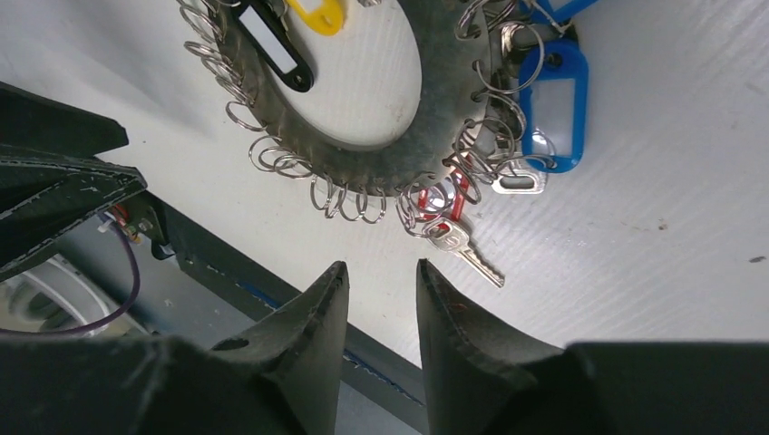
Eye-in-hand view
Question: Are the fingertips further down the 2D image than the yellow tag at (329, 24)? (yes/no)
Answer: Yes.

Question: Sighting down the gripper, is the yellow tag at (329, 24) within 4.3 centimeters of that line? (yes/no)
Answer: No

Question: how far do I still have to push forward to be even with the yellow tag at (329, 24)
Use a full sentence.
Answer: The approach-axis offset between the TCP and the yellow tag at (329, 24) is 8.0 centimeters.

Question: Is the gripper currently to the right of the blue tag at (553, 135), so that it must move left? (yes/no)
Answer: No

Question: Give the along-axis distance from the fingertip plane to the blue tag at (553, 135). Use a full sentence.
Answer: In the pointing direction, the distance still to close between the jaws and the blue tag at (553, 135) is 3.3 centimeters.

